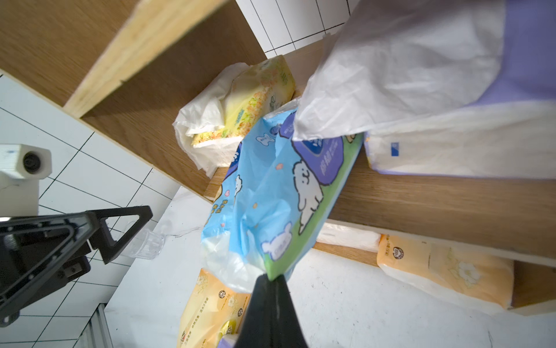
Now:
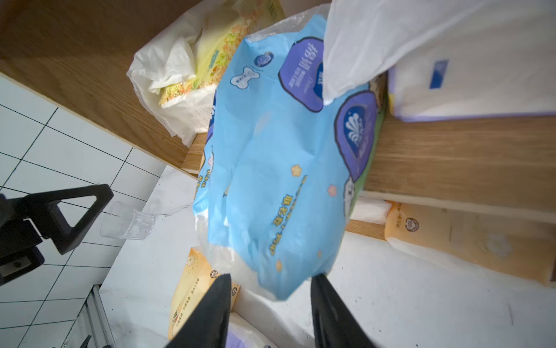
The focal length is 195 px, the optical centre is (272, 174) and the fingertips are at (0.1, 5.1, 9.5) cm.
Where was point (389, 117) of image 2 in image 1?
[369, 169]
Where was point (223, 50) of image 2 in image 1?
[247, 110]
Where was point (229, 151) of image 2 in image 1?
[248, 189]
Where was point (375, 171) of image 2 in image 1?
[359, 209]
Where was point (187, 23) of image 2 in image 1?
[220, 86]
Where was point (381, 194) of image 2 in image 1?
[363, 226]
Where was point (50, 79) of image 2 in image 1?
[119, 128]
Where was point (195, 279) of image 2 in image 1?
[204, 299]
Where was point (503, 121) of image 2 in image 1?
[443, 178]
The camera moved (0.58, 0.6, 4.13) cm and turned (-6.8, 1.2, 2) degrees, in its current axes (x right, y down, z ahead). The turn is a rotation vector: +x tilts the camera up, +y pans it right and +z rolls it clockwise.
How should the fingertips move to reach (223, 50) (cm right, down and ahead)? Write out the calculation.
Same point in image 1: (247, 110)
Lens distortion: small
With the camera's turn undone = (247, 110) rotated by (6.8, -1.2, -2) degrees = (239, 84)
Shift in y = 84 - 50 = 34 px
Pixels from centre = 84 - 174 = -90 px
Depth = (focal length * move down - pixels from centre * move ahead) / shift = (195 * 0.6 - (-90) * 4.13) / 34 = (117 - (-371.7)) / 34 = 488.7 / 34 = 14.4 cm
Right of the camera ≈ -3.6 cm
Down from the camera ≈ -8.5 cm
From the fingertips = (right, down, depth) - fingertips = (-3.6, -8.5, 14.4) - (0.1, 5.1, 9.5) = (-3.7, -13.6, 4.9) cm
Between the fingers? no
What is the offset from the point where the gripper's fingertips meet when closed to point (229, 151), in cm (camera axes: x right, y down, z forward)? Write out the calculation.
Same point in image 1: (248, 189)
Lens distortion: small
With the camera's turn undone = (248, 189) rotated by (6.8, -1.2, -2) degrees = (244, 167)
Shift in y = 167 - 151 = 16 px
Pixels from centre = 167 - 174 = -7 px
Depth = (focal length * move down - pixels from centre * move ahead) / shift = (195 * 0.6 - (-7) * 4.13) / 16 = (117 - (-28.91)) / 16 = 145.91 / 16 = 9.1 cm
Right of the camera = (x - centre x) * depth / focal length = (229 - 272) * 9.1 / 195 = -2.0 cm
Down from the camera = (y - centre y) * depth / focal length = (151 - 174) * 9.1 / 195 = -1.1 cm
From the fingertips = (right, down, depth) - fingertips = (-2.0, -1.1, 9.1) - (0.1, 5.1, 9.5) = (-2.1, -6.2, -0.4) cm
Between the fingers? no
